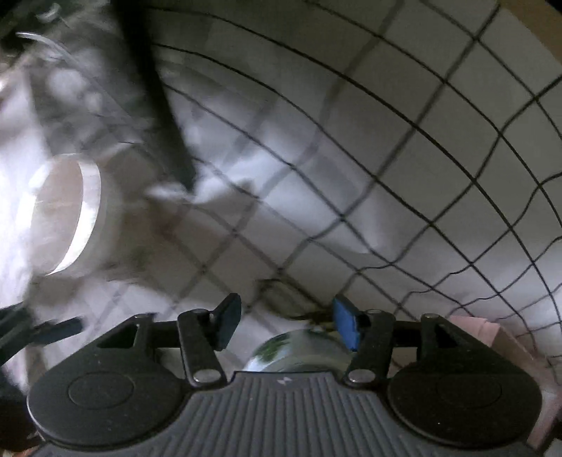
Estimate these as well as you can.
What's the distance from my viewpoint to the spot at column 440, row 45? No need to be exact.
-> 4 in
What's the distance from my viewpoint to the spot at column 124, row 334?
Options: 1 in | 3 in
-> 3 in
What's the distance from my viewpoint to the spot at column 235, row 126?
Options: 7 in | 14 in
-> 7 in
What's the distance from my viewpoint to the spot at column 338, row 224?
Options: 10 in | 21 in | 14 in | 7 in
-> 7 in
What's the distance from my viewpoint to the spot at column 326, row 37?
Options: 1 in | 2 in | 5 in
-> 5 in
